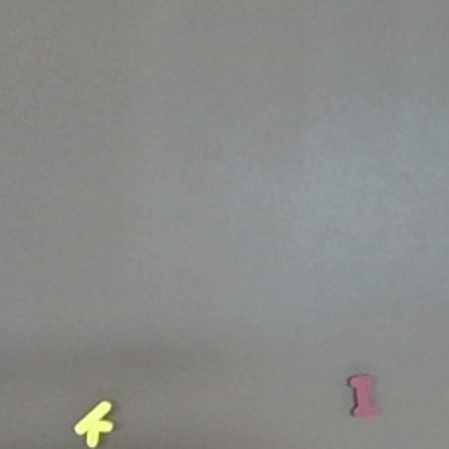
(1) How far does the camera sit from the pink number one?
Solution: ~23.2 in
